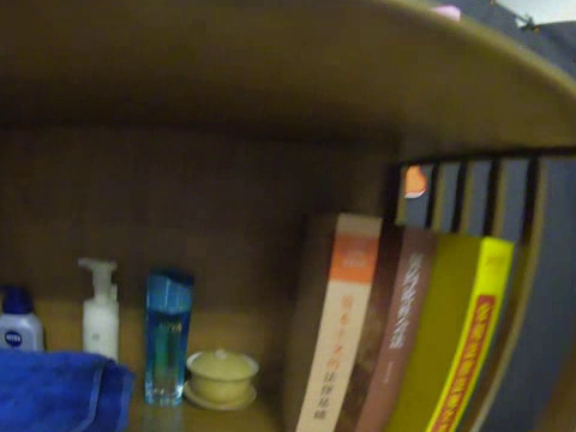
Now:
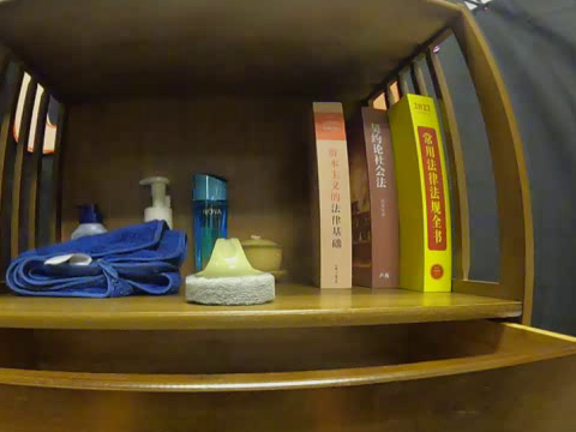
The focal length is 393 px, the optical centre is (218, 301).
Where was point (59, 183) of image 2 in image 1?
out of view
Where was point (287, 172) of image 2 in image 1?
[274, 263]
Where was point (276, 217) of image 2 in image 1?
[252, 319]
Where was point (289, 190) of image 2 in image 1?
[274, 284]
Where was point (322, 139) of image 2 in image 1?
[338, 280]
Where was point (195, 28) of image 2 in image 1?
[173, 62]
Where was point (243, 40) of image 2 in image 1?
[252, 86]
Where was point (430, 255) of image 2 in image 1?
out of view
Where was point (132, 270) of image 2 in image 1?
out of view
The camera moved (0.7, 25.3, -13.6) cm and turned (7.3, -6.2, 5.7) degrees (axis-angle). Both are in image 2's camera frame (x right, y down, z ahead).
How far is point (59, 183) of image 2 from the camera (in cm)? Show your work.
In image 1: out of view, so can't triangulate
Depth ~ 63.1 cm
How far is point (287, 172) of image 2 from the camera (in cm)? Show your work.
In image 1: (274, 263)
Lens distortion: too large to triangulate
Depth ~ 65.8 cm
